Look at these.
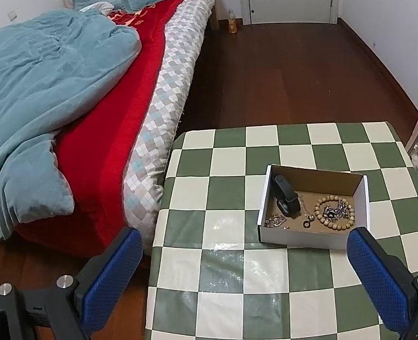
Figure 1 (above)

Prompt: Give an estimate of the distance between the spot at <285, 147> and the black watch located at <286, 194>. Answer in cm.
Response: ~15.7cm

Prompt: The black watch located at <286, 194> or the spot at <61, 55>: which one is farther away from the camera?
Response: The spot at <61, 55>

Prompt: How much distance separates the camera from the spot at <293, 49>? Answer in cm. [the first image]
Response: ~161.8cm

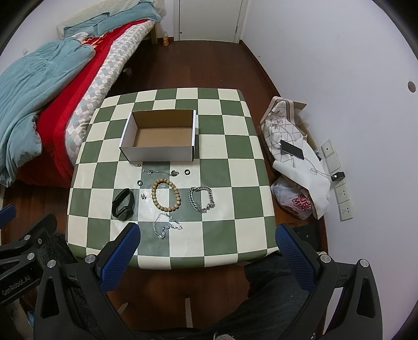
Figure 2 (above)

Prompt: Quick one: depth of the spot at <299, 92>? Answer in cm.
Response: ~85.9cm

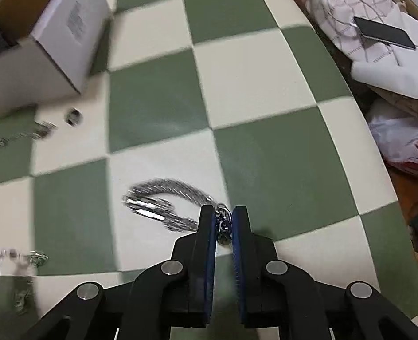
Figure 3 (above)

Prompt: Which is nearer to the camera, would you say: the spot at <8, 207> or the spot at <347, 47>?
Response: The spot at <8, 207>

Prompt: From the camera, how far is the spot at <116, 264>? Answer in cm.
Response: ~15.5cm

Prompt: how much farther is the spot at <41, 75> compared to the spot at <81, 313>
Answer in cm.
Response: ~12.0cm

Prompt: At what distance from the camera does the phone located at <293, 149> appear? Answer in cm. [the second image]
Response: ~74.6cm

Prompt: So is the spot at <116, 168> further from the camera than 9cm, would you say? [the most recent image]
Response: Yes

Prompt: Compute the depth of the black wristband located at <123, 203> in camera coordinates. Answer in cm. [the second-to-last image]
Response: ~34.6cm

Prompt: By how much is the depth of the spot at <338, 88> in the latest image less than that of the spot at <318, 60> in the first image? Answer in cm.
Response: 130.1cm

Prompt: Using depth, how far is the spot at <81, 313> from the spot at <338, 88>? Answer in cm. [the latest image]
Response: ~19.3cm

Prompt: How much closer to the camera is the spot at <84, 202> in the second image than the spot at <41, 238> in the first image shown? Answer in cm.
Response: 36.1cm

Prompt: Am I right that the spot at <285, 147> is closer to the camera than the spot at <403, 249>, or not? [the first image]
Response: No

